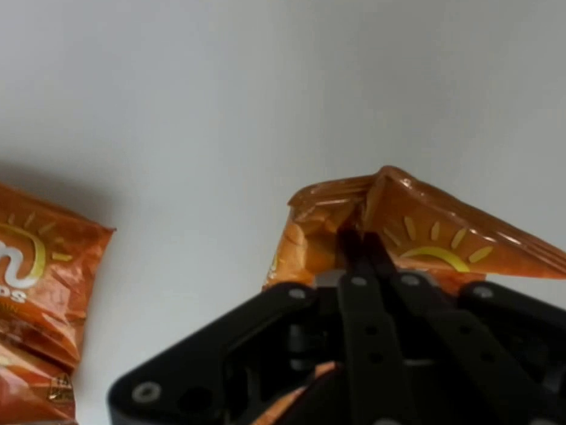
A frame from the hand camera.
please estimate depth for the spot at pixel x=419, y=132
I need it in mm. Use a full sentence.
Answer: The z-distance from the camera to the spot at pixel x=419, y=132 is 281 millimeters.
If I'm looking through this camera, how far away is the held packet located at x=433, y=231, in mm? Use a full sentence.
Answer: Along the camera's viewing axis, the held packet located at x=433, y=231 is 161 millimeters out.
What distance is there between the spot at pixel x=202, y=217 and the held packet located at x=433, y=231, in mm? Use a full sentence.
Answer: Taking depth into account, the spot at pixel x=202, y=217 and the held packet located at x=433, y=231 are 152 millimeters apart.
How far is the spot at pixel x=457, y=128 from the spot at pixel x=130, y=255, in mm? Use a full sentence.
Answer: A string stretched from the spot at pixel x=457, y=128 to the spot at pixel x=130, y=255 would measure 219 millimeters.
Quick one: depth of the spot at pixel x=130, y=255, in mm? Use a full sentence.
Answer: The estimated depth of the spot at pixel x=130, y=255 from the camera is 269 millimeters.
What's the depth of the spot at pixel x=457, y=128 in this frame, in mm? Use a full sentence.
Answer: The range from the camera to the spot at pixel x=457, y=128 is 283 millimeters.
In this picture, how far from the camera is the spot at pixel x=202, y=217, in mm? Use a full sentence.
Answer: Along the camera's viewing axis, the spot at pixel x=202, y=217 is 271 millimeters out.
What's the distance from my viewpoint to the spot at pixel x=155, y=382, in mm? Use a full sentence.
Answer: The range from the camera to the spot at pixel x=155, y=382 is 88 millimeters.
